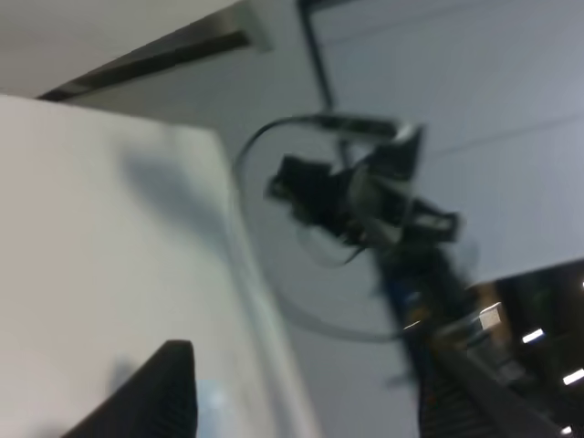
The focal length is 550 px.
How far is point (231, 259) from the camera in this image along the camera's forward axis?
0.615 meters

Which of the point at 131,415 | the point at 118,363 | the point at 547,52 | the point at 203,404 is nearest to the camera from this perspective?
the point at 131,415

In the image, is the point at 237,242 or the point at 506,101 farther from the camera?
the point at 506,101

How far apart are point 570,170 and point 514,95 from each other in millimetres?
191

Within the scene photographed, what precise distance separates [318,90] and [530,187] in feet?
1.577

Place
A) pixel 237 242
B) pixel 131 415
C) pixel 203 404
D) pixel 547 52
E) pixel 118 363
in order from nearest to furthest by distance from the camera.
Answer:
pixel 131 415
pixel 118 363
pixel 203 404
pixel 237 242
pixel 547 52

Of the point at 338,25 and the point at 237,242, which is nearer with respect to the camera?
the point at 237,242

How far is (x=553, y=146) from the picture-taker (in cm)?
113.8

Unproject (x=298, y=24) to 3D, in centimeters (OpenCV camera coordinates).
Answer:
(0.4, -41.3, 115.8)

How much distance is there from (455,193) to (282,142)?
380 millimetres

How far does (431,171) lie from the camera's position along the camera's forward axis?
1165mm

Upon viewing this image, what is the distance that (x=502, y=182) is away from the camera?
3.788 feet

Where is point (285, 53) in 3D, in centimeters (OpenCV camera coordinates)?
(-2.5, -35.5, 116.5)

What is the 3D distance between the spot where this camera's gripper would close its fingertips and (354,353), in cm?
113.2

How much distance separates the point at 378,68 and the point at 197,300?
32.71 inches

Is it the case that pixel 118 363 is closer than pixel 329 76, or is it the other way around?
pixel 118 363

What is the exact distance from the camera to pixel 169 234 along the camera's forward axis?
0.458 meters

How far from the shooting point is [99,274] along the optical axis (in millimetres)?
330

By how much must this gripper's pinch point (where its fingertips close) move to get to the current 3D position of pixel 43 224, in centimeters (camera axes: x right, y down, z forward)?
(-13.5, -3.0, 16.7)

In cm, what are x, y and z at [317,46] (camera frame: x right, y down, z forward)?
(4.2, -36.9, 116.0)

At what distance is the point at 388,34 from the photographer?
115.3 centimetres

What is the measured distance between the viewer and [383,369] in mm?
1216

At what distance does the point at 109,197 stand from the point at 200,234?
6.52 inches

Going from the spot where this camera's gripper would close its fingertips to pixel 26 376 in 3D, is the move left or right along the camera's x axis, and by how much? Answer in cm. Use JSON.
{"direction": "left", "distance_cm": 12.1}

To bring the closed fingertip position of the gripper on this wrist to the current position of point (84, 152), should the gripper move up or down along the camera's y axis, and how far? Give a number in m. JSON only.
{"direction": "up", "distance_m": 0.075}

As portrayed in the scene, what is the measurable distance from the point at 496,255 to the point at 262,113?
576mm

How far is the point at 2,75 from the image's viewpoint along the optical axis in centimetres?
58.8
